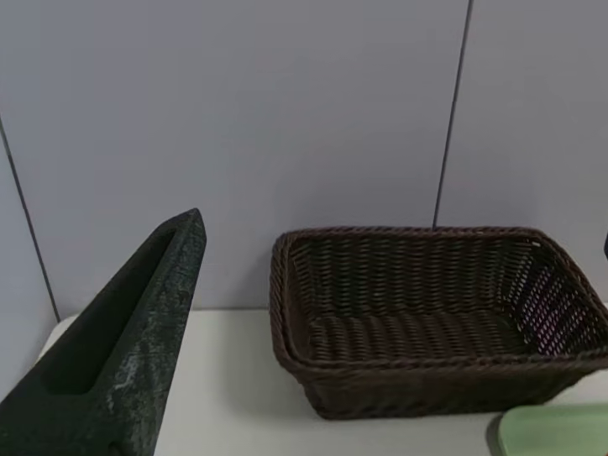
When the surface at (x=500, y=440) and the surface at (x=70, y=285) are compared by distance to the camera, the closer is the surface at (x=500, y=440).
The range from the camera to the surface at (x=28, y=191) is 53.4 cm.
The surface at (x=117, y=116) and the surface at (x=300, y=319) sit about 24.6 cm from each other.
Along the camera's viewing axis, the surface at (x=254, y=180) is 53.7 cm out.
